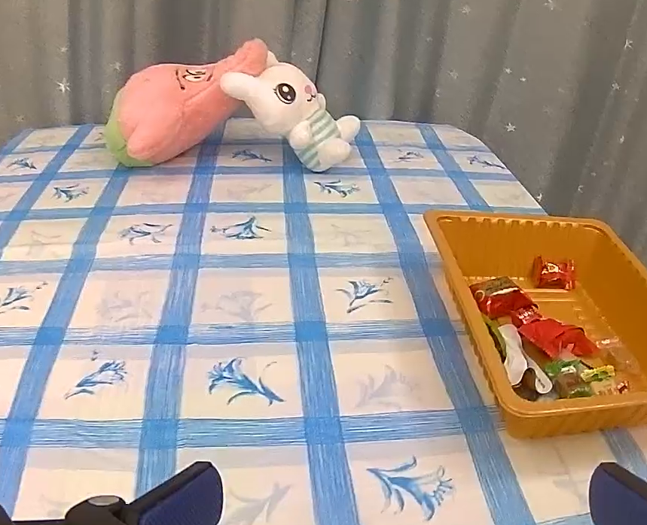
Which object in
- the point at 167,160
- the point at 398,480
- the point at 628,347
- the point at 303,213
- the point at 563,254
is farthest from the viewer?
the point at 167,160

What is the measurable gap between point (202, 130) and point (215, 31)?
1.017 feet

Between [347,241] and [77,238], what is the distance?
30.0 cm

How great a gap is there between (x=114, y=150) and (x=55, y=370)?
0.387m

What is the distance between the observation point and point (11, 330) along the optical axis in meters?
0.461

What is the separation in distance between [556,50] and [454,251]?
2.025ft

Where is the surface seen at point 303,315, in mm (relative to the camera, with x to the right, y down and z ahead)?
(-18, 47, 503)

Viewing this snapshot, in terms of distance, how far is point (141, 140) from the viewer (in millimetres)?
666

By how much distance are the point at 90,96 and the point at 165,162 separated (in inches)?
11.54

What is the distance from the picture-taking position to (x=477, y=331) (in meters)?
0.397

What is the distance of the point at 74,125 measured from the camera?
89.3cm

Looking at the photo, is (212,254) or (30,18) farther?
(30,18)

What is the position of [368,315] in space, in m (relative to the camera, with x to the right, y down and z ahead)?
(0.041, 0.048, 0.509)

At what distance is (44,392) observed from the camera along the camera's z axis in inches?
15.92

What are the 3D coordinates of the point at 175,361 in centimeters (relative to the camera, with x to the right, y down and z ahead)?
(-12.1, 7.7, 44.4)

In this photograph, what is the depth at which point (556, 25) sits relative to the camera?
90.9 cm

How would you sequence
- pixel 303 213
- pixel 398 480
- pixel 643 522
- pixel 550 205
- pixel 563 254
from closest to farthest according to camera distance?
pixel 643 522
pixel 398 480
pixel 563 254
pixel 303 213
pixel 550 205

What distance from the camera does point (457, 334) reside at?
1.615 ft

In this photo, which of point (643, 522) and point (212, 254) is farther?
point (212, 254)

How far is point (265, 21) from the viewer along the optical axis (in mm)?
840

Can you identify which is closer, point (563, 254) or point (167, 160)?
point (563, 254)

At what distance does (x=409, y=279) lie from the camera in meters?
0.560

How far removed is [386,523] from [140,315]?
0.940ft
